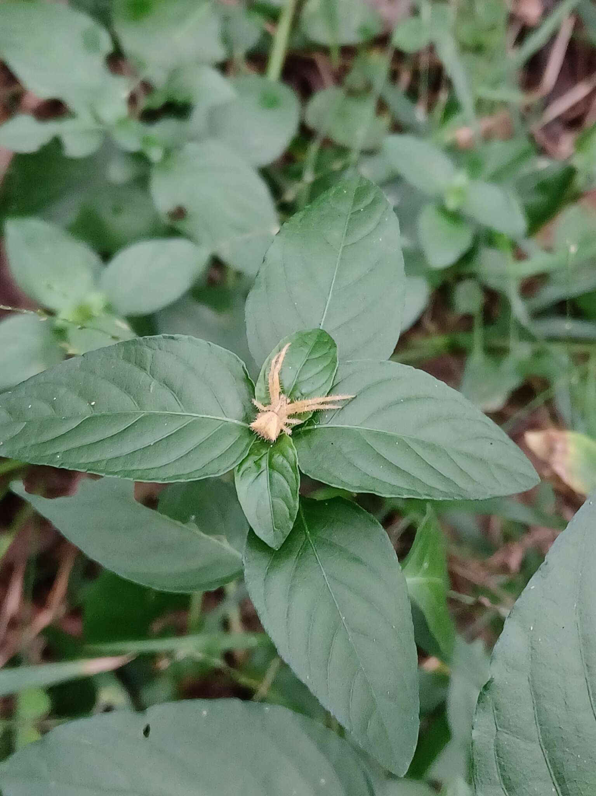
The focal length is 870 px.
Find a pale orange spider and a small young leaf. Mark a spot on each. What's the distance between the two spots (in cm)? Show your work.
Pale orange spider: at (284, 406), depth ≈ 15.7 cm
Small young leaf: at (343, 623), depth ≈ 15.1 cm
Offset across the image ≈ 3.9 cm
Depth offset = 15.7 - 15.1 = 0.6 cm
Distance = √(offset across the image² + depth offset²) = √(3.9² + 0.6²) = 3.9 cm
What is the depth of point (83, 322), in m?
0.208
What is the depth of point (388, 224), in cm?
16.5
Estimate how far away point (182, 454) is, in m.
0.152
